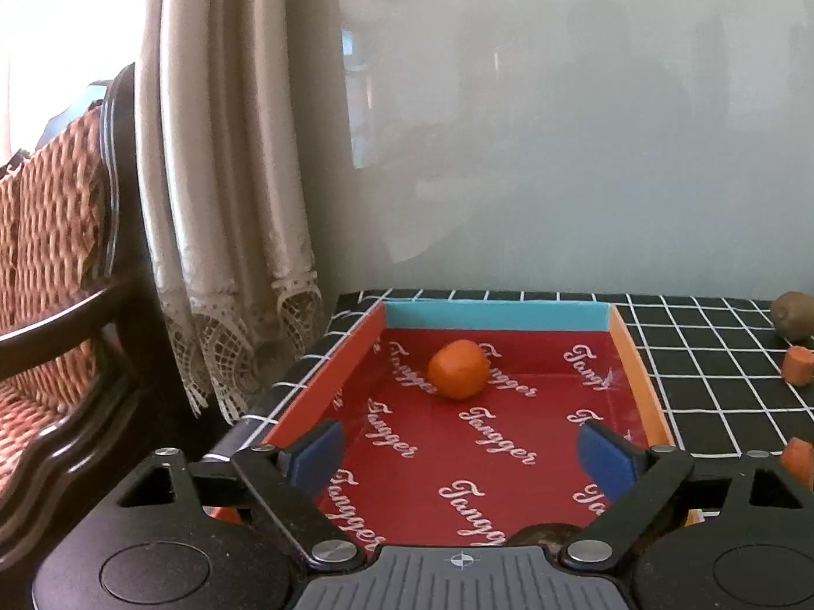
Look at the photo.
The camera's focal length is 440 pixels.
A grasp on the orange requires a jaw opening of about 0.040 m.
The image puts the red tray at a depth of 0.203 m.
The estimated depth of the kiwi from the camera is 0.315 m.
